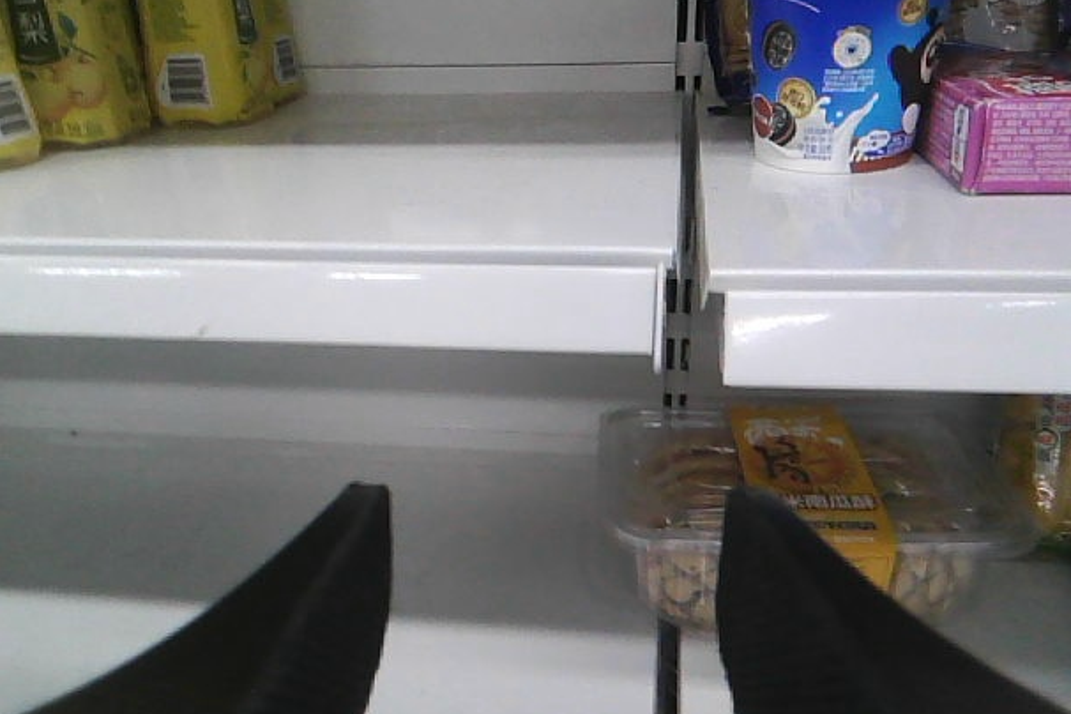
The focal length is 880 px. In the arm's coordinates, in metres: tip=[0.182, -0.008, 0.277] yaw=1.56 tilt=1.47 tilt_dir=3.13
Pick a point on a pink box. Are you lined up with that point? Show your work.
Pink box: pixel (1027, 124)
Where the gripper would land if lowered straight down: below the picture
Offset right in the picture ≈ 0.168 m
Offset up in the picture ≈ 0.217 m
Picture right, in the arm's axes = (cos(yaw), sin(yaw)) = (cos(1.56), sin(1.56)) = (0.011, 1.000)
Picture up, in the arm's axes = (-sin(yaw), cos(yaw)) = (-1.000, 0.011)
Move = offset right * picture right + offset up * picture up = 0.168 * (0.011, 1.000) + 0.217 * (-1.000, 0.011) = (-0.215, 0.170) m
New position = tip + move = (0.182, -0.008) + (-0.215, 0.170) = (-0.033, 0.162) m
Length of the move = sqrt((-0.215)^2 + 0.170^2) = 0.274 m
Lined up (within 0.02 m)? 0.274 >= 0.02, so no
